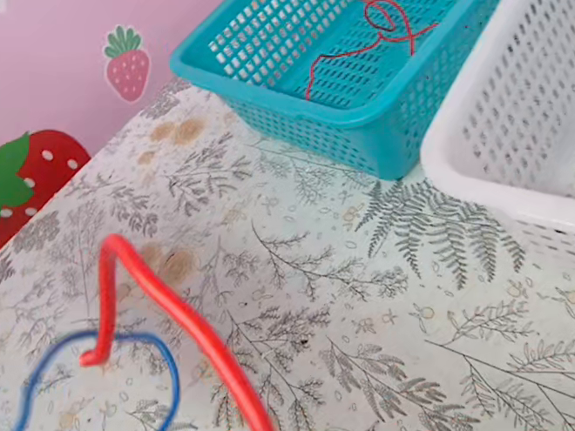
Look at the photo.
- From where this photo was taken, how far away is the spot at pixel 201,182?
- That's 0.584 m.
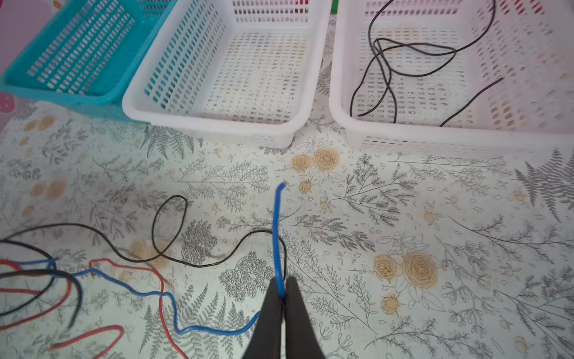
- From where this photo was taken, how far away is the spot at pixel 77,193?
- That's 0.362 m.
